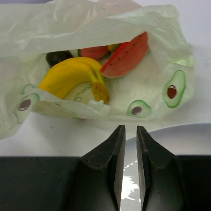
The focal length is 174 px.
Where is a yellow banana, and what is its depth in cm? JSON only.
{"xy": [72, 76], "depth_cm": 36.9}
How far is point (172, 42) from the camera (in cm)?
24.6
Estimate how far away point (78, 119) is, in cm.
38.1
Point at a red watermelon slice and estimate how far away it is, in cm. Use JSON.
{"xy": [125, 55], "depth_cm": 33.9}
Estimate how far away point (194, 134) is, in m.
0.278
